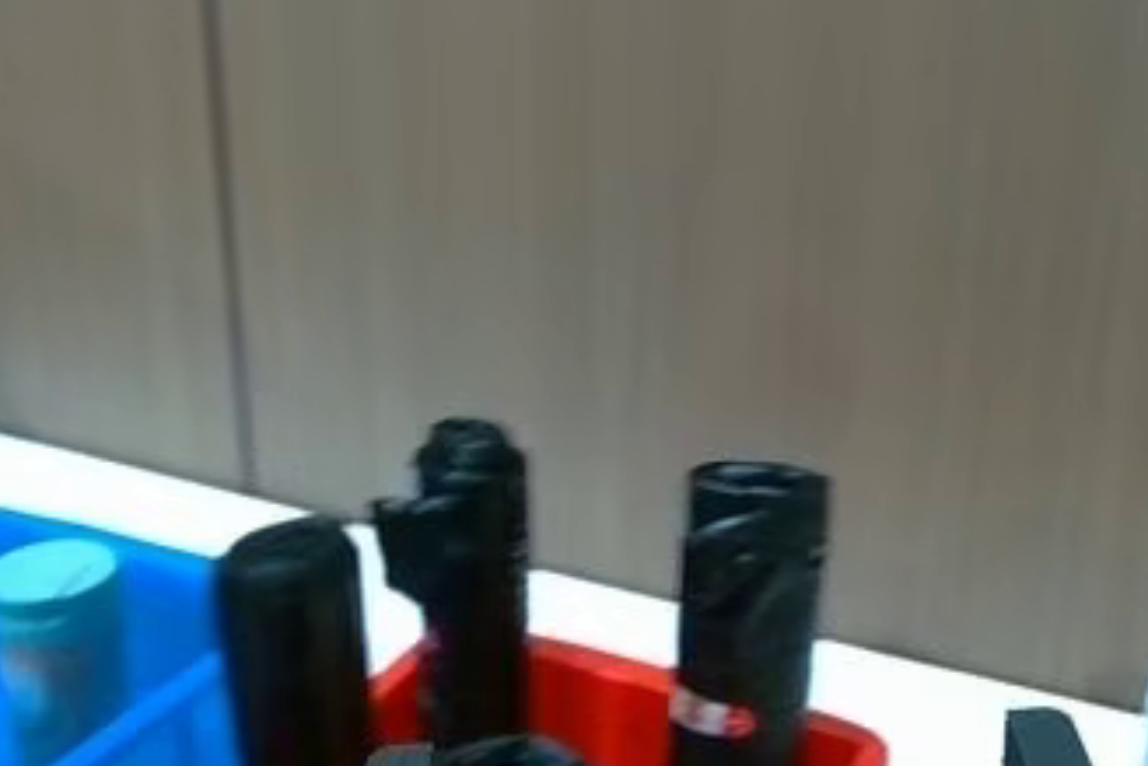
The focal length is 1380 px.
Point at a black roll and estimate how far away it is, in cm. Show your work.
Position in the image: (754, 543)
Edges: (673, 707), (802, 720)
Apparent size = √((802 - 673)² + (720 - 707)²) = 130 px
Physical size ≈ 4.1 cm
Depth = focal length × physical size / apparent size = 1380 × 4.1 / 130 = 43.5 cm
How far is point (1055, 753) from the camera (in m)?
0.151
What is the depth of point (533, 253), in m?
0.656
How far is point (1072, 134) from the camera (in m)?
0.542
